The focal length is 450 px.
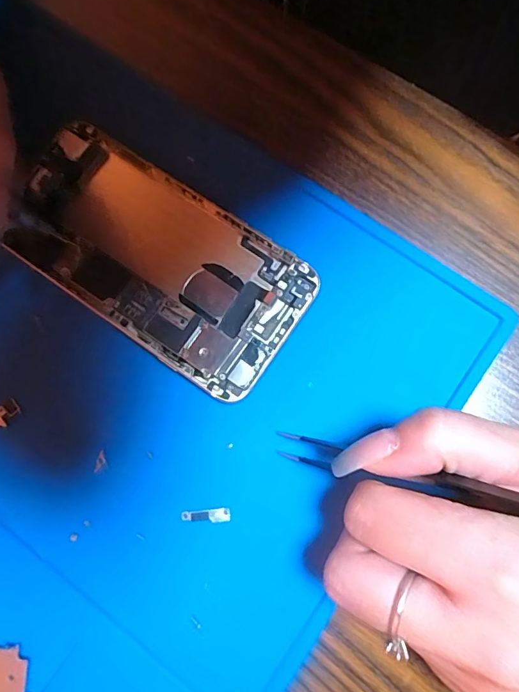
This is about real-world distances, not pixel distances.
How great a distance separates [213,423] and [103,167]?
0.124m

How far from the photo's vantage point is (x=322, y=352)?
0.186m

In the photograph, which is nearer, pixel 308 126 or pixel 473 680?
pixel 473 680

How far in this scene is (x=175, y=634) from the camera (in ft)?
0.561

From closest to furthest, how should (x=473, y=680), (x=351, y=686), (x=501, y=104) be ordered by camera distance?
(x=473, y=680) < (x=351, y=686) < (x=501, y=104)

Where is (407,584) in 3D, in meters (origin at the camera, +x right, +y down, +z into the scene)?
(0.042, 0.067, 0.131)

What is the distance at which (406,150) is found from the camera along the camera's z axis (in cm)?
20.0

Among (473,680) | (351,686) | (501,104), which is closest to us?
(473,680)

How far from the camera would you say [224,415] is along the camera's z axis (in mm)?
183

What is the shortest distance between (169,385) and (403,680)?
0.138 metres

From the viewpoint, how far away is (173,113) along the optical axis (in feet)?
0.665

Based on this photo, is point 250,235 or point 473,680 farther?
point 250,235

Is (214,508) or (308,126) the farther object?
(308,126)

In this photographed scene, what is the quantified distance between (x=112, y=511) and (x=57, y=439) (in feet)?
0.121

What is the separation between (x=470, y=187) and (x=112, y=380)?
17.6 centimetres

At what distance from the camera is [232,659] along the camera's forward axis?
0.169 m

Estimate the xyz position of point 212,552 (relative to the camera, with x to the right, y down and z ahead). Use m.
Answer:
(-0.018, 0.078, 0.175)

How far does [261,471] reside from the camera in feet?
0.589

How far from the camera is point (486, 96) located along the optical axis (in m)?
0.192

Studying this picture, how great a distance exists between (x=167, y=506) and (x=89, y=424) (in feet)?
0.151

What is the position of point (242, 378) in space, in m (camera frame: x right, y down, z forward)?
(-0.007, 0.013, 0.179)

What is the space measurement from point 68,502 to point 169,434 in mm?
47

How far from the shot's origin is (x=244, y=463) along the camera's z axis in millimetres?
180
